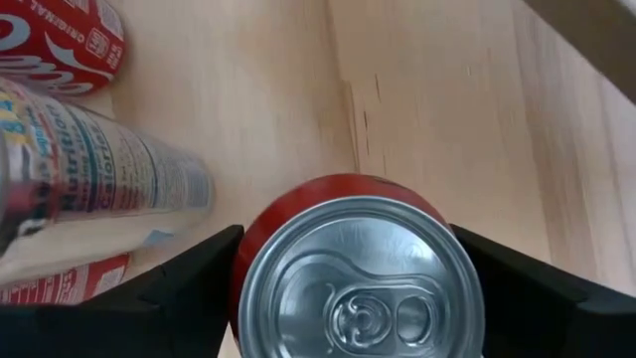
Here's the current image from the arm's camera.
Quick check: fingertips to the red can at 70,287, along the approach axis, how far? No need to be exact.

2 cm

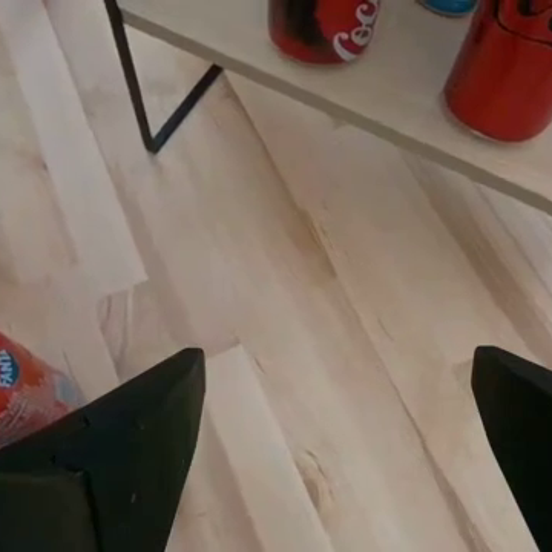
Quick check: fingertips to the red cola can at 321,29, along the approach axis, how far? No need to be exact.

22 cm

